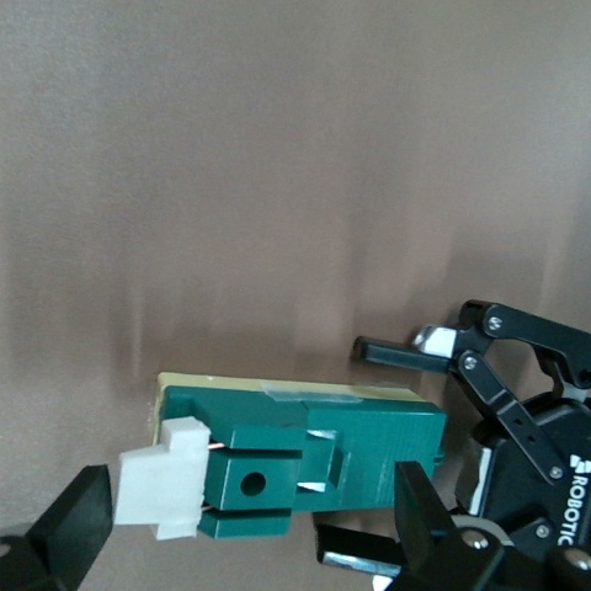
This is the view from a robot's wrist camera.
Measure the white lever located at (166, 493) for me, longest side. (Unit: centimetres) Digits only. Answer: 3.8
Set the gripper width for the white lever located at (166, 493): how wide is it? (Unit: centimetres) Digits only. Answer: 2.6
